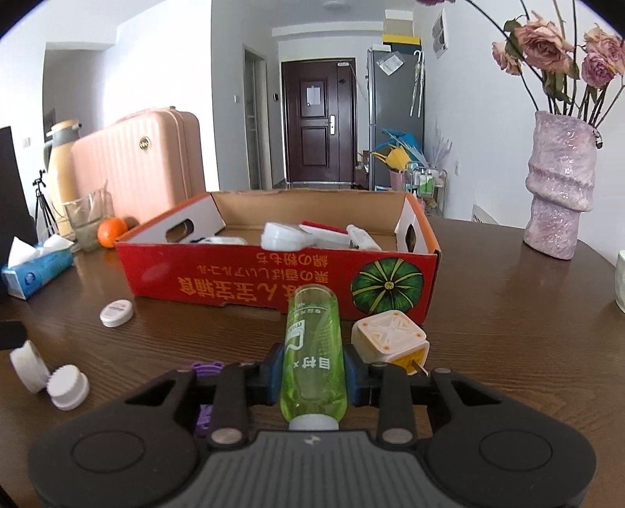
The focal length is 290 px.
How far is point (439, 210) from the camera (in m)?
1.822
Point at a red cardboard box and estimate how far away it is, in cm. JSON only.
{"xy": [274, 277], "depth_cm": 24.3}
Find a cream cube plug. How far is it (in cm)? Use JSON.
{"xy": [389, 340], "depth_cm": 18.4}
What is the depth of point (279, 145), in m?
4.139
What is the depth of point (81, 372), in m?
0.191
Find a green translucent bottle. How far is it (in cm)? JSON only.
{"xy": [313, 344], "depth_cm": 12.6}
